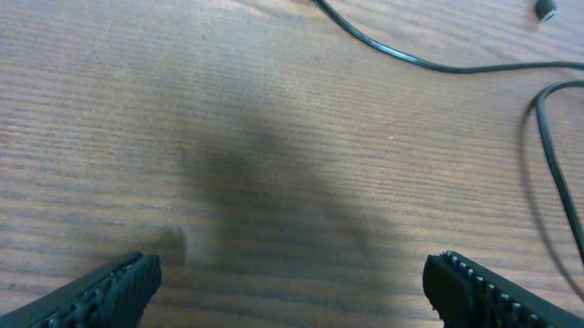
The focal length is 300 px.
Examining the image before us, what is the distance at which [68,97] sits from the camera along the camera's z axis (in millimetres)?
141

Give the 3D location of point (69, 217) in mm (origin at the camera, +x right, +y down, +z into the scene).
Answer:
(-91, 21, 119)

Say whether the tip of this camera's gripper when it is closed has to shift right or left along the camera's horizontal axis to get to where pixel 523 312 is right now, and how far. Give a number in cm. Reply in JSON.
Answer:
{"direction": "right", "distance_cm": 5.0}

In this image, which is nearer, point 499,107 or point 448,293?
point 448,293

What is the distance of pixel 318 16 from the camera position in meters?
0.204

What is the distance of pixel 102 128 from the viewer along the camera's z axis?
0.138 metres

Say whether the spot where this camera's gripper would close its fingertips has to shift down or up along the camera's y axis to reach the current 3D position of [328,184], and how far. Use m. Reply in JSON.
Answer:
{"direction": "up", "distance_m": 0.024}

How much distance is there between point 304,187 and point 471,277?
0.082 meters

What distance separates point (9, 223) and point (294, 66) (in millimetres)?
152

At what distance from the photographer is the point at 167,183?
133 mm

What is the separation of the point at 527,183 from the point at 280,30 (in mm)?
181

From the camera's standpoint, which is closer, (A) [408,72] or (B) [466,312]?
(B) [466,312]

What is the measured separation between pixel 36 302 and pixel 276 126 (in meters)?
0.118

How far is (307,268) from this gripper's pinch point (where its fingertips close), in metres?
0.038

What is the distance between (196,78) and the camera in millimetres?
161

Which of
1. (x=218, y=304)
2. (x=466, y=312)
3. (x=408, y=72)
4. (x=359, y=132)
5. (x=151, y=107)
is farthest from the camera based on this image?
(x=408, y=72)

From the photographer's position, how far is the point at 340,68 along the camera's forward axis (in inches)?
7.35

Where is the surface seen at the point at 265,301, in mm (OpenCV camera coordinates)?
(-12, 56, 121)

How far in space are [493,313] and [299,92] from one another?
0.443 feet

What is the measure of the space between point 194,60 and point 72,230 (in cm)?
10.3

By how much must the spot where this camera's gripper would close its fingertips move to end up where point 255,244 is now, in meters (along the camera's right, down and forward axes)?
(-0.016, 0.002, 0.035)

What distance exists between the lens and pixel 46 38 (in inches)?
5.98

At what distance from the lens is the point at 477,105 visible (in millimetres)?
199

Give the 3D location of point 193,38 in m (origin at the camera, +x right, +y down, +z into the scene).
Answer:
(-0.059, -0.074, 0.172)

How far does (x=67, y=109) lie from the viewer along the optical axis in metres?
0.138

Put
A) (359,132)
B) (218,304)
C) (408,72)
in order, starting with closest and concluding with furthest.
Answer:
(218,304), (359,132), (408,72)
